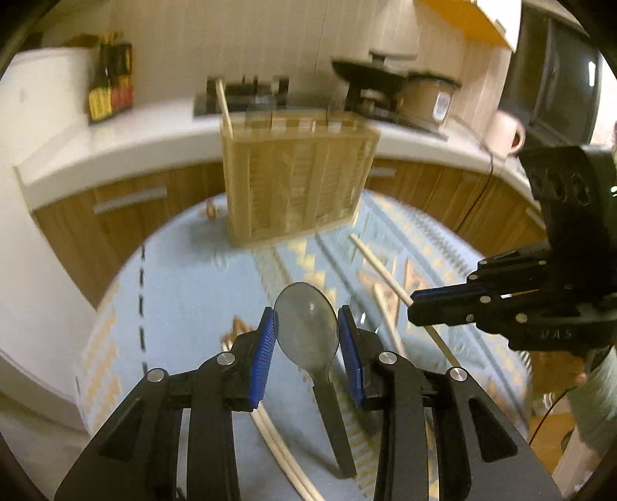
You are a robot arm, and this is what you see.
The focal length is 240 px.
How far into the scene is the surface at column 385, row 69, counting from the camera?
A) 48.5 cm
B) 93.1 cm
A) 48.5 cm
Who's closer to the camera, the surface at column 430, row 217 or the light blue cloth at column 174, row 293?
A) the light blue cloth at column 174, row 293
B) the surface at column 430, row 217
A) the light blue cloth at column 174, row 293
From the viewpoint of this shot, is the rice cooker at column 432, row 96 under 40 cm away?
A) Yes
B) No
B) No
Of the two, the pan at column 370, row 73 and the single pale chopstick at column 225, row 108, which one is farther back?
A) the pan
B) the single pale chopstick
A) the pan
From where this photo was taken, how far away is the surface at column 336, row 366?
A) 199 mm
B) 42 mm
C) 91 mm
A) 199 mm
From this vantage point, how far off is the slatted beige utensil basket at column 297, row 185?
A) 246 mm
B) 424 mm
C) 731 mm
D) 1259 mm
A) 246 mm
